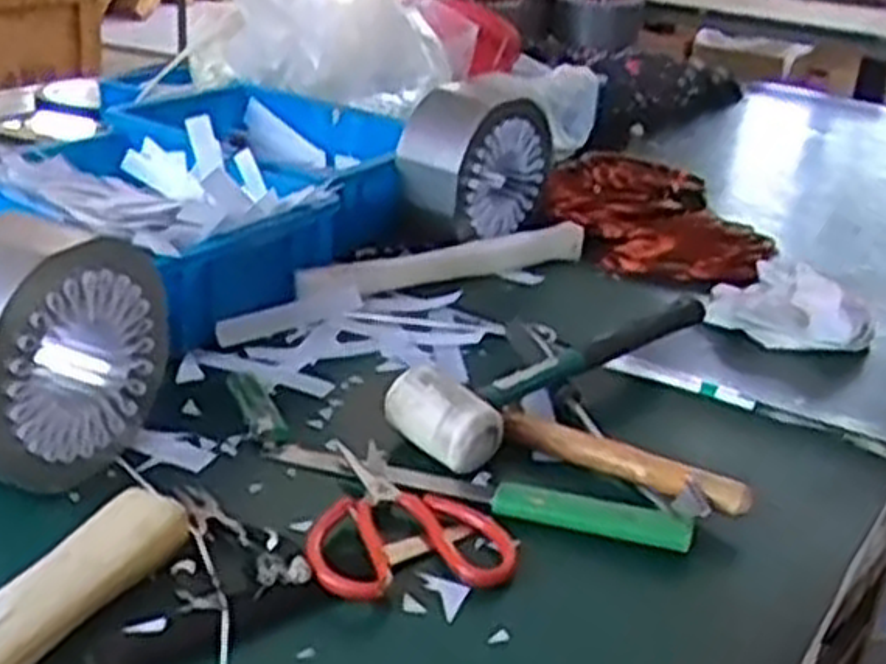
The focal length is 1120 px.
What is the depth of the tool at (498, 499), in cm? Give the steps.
Opposite edges: (269, 449), (693, 536)
True size across the line of sight ≈ 26.6 cm
Size in pixels = √((693 − 269)² + (536 − 449)²) = 433 px
Depth = focal length × true size / size in pixels = 1120 × 26.6 / 433 = 68.8 cm
